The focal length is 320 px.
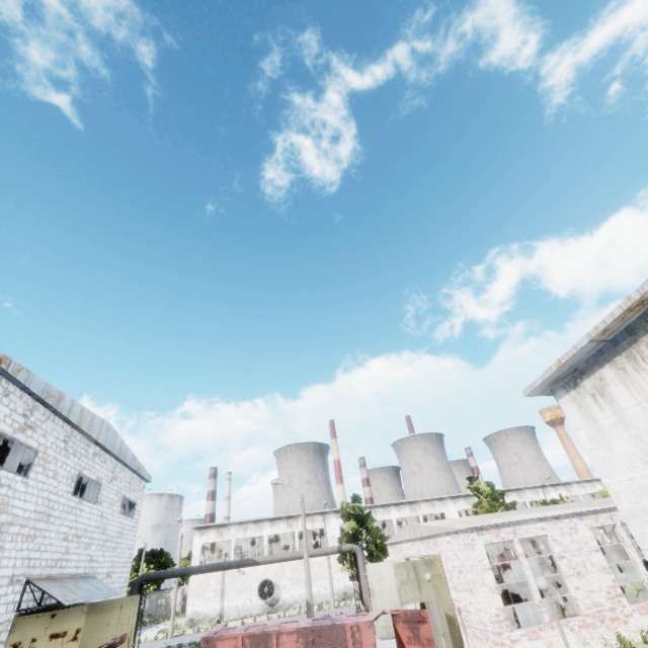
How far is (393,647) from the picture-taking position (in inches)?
742

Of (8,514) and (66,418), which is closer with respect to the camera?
(8,514)

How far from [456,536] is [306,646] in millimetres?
10758

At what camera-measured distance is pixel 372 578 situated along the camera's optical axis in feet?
73.3

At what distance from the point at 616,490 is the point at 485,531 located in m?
10.2

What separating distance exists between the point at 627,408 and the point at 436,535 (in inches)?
580

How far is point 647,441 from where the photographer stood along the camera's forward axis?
7387mm

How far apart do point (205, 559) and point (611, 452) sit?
57.1 metres

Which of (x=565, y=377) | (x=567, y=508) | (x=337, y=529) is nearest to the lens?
(x=565, y=377)

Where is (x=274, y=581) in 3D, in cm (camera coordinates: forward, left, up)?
(4003, 607, -3184)

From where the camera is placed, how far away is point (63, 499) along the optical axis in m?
14.5

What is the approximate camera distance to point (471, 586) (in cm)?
1552

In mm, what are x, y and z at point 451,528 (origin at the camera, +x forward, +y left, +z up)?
(16703, -6551, -10518)

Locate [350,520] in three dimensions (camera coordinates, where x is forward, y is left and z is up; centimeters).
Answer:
(3078, -255, -1871)

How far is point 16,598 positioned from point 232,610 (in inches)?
1387

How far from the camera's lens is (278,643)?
930 centimetres

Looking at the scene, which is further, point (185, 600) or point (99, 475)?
point (185, 600)

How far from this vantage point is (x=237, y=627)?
10.9 metres

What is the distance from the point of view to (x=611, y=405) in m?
8.15

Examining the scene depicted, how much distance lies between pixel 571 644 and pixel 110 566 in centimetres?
2374

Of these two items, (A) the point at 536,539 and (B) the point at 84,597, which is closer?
(B) the point at 84,597

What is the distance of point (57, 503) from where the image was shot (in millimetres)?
14047

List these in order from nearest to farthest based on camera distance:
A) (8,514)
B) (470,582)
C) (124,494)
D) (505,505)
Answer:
(8,514), (470,582), (124,494), (505,505)
